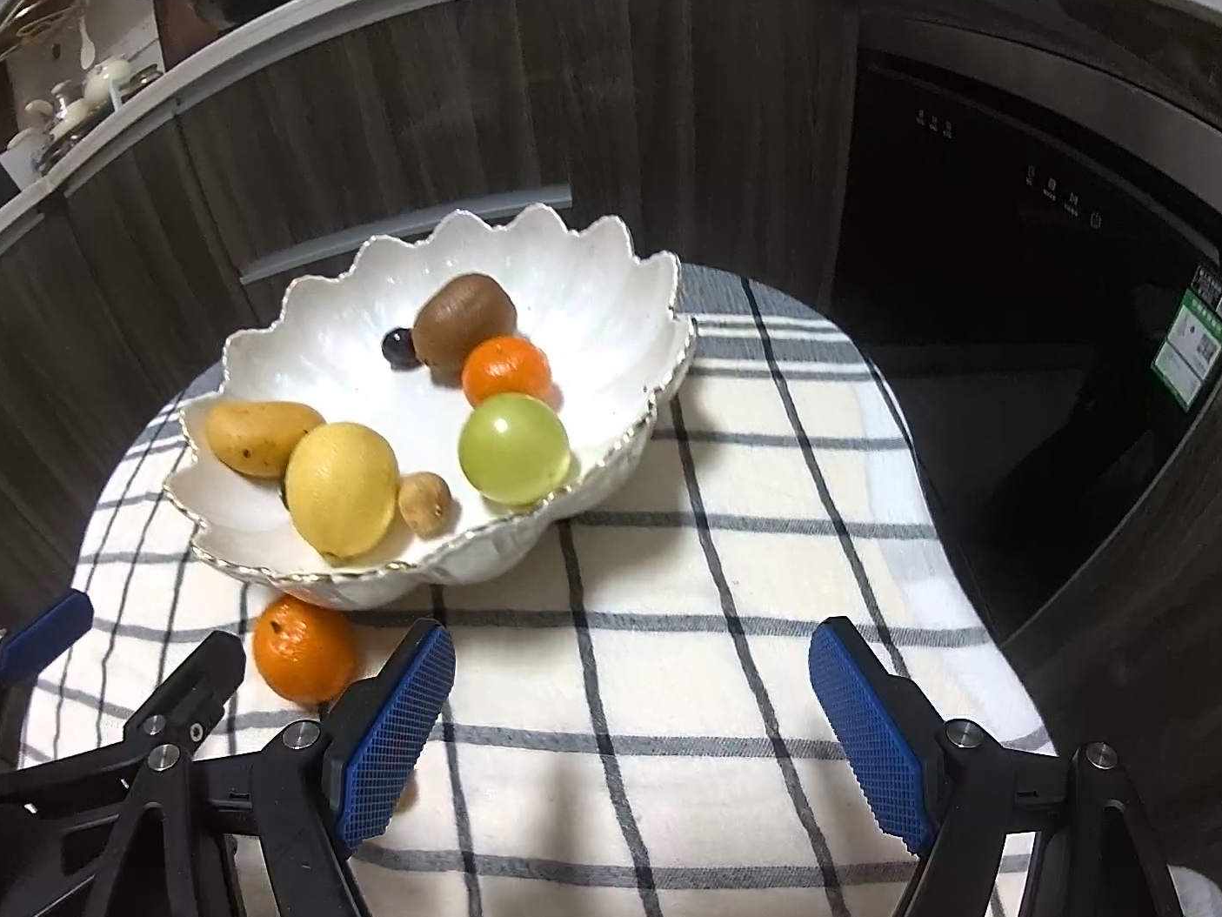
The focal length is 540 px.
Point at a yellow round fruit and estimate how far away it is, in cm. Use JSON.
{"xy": [340, 478], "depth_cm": 20.5}
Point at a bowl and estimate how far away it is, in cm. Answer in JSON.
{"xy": [611, 332], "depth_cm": 29.4}
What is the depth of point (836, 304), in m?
0.793
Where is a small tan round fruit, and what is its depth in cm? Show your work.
Position in the image: (427, 501)
Edge pixels: (425, 471), (425, 538)
Size in pixels = 538 − 471 = 67 px
Actual size ≈ 3.0 cm
Distance from the camera = focal length × actual size / size in pixels = 540 × 3.0 / 67 = 24.2 cm
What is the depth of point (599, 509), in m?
0.250
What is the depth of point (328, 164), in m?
0.594
